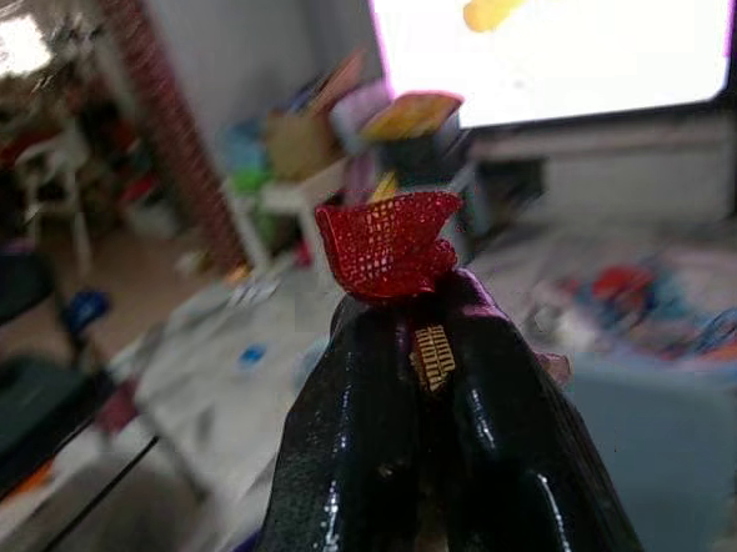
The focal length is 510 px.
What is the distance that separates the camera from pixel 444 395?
0.210 feet

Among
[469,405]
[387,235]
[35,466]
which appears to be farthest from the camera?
[35,466]

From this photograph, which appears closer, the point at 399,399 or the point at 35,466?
the point at 399,399

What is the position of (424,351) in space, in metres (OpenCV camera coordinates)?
(0.007, 0.010, 0.067)

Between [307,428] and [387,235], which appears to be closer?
[307,428]

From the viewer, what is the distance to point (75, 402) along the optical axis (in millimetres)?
999

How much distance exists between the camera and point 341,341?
0.069 meters

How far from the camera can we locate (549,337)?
4.258ft

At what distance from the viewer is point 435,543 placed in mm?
75

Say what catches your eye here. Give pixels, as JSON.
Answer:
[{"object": "red mesh scrap", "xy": [386, 241]}]

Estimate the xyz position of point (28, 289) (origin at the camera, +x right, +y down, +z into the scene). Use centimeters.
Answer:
(-63.2, 2.4, 95.0)

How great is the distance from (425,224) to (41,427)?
1.104 meters

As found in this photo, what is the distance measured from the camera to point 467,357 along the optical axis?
0.207 feet

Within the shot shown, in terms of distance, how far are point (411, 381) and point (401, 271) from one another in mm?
20

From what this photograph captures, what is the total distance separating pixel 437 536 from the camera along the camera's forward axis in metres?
0.074

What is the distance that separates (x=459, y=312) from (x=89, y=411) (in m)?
1.125

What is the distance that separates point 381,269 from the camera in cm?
7.8
